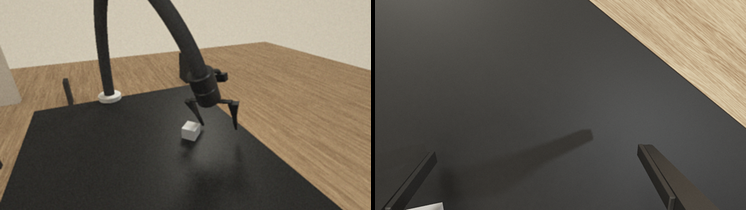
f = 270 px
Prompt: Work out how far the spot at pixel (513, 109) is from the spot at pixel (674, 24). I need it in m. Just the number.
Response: 1.246

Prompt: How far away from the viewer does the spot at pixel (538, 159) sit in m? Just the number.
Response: 0.162

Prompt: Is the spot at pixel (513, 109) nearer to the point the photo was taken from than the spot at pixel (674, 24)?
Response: Yes.

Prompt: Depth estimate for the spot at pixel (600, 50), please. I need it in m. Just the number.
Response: 0.169

